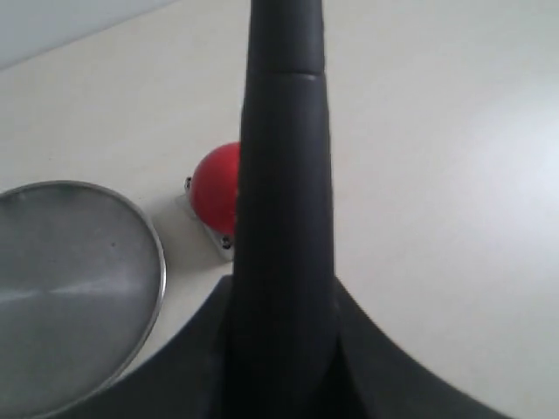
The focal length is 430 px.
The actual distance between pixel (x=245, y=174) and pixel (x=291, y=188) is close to 1.0 cm.
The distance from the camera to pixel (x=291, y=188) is 8.0 cm.
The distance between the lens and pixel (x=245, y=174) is 8.4 cm.
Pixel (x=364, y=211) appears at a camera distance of 42.8 cm.
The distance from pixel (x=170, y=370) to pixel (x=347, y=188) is 38.2 cm.
